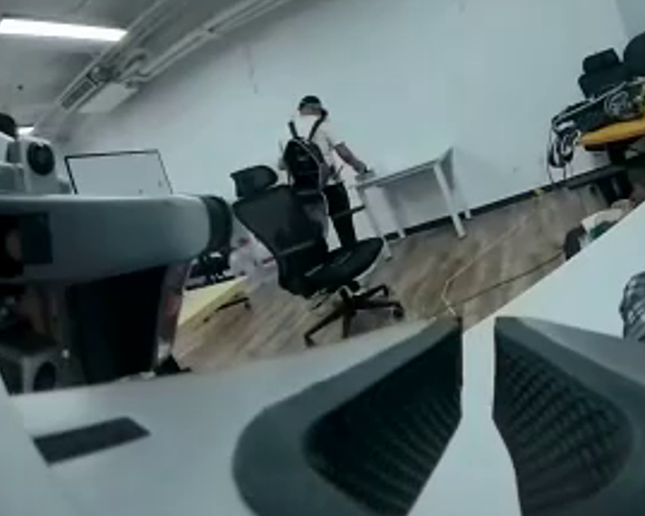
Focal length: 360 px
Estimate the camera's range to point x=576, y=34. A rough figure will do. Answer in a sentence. Point x=576, y=34 is at a depth of 2.0 metres.
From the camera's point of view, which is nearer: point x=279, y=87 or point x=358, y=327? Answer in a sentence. Looking at point x=279, y=87 and point x=358, y=327, what sits nearer the lens is point x=358, y=327.
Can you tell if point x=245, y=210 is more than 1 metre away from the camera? Yes
